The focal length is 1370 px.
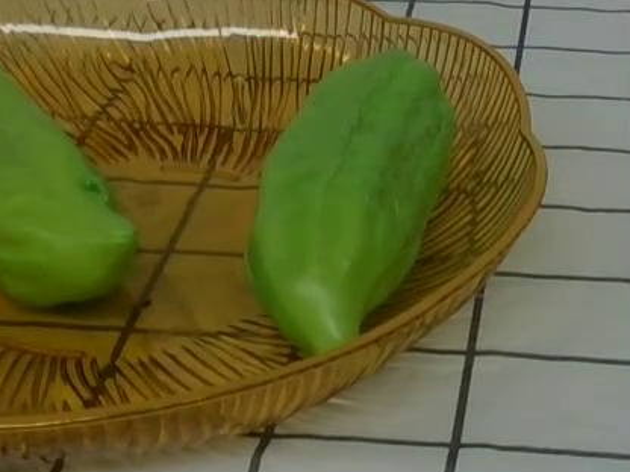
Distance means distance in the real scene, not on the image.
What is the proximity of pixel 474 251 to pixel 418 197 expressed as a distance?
23 mm

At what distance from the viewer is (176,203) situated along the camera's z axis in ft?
1.476

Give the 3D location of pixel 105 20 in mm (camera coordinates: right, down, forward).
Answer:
(-72, -75, 503)

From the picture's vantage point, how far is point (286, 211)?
36.4cm

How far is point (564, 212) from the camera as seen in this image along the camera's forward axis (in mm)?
435

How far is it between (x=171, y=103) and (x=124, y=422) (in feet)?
0.671

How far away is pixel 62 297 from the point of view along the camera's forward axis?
1.253ft

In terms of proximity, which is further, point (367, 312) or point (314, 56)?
point (314, 56)

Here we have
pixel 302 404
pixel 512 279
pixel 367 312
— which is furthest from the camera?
pixel 512 279

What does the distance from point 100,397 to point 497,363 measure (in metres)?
0.106

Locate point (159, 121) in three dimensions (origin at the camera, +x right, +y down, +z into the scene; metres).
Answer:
(-0.053, -0.039, 0.491)

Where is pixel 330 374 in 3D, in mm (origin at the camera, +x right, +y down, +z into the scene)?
(4, 33, 326)

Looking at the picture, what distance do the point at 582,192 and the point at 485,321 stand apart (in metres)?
0.079

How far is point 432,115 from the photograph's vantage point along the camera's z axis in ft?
1.341

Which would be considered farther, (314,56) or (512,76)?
(314,56)

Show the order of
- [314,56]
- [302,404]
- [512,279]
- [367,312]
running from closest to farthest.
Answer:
[302,404]
[367,312]
[512,279]
[314,56]

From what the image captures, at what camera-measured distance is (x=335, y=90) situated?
0.408 meters

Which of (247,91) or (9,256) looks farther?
(247,91)

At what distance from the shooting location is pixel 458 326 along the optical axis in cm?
38.8

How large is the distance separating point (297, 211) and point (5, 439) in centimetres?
9.5

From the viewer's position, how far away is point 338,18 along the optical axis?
1.609ft

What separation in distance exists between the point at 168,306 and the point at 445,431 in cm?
9.7

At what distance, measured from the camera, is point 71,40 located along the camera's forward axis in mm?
503
